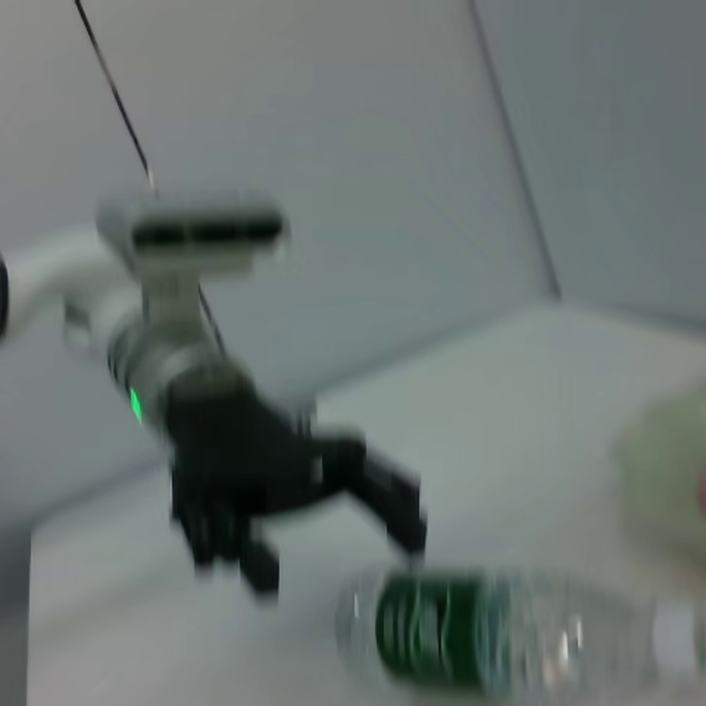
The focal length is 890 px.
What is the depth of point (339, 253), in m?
0.912
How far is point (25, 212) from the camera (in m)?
0.814
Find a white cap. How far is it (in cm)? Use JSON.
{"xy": [677, 621], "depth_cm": 39.5}
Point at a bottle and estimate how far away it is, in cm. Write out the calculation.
Pixel: (524, 639)
Opposite edges: (337, 633), (704, 642)
Apparent size = sqrt((704 - 337)**2 + (642 - 633)**2) = 367 px
Real size ~ 17.6 cm
Depth = focal length * real size / apparent size = 890 * 17.6 / 367 = 42.7 cm
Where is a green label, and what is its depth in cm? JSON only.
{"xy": [425, 618], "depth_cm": 43.7}
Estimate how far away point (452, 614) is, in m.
0.431
